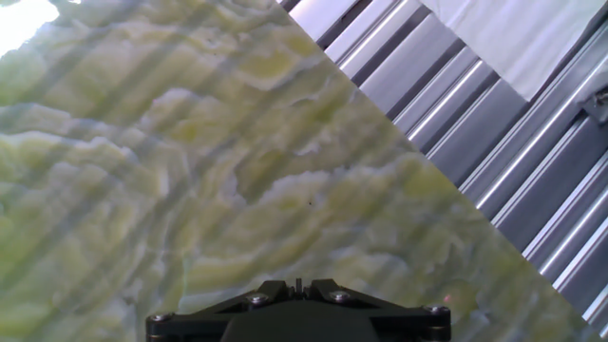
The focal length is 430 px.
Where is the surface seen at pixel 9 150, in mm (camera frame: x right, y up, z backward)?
(-208, 11, -301)

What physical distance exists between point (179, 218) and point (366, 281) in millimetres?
152

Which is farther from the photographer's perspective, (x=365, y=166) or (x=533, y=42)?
(x=533, y=42)

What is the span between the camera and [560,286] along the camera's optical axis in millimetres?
364

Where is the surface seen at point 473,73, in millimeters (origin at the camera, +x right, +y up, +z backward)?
(138, 77, -356)

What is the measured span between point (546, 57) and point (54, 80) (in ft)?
1.28

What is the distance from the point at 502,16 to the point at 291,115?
7.78 inches

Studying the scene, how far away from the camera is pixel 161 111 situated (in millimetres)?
317

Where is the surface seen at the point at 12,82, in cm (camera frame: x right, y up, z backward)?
(-20.7, 6.0, -30.2)

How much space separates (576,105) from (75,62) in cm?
40.2

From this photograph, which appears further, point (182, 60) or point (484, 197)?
point (484, 197)

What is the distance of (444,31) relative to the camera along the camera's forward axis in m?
0.35

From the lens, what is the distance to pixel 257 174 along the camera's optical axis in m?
0.33

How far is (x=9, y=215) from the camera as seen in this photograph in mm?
300

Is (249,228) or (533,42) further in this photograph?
(533,42)

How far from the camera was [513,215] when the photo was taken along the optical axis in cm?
35.9

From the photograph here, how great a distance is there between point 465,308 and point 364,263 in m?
0.09

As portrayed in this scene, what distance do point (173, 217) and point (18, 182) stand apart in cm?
10.8

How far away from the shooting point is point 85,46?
0.31 metres

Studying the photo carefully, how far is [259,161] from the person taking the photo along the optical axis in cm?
32.7

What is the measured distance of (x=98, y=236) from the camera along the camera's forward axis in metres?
0.31
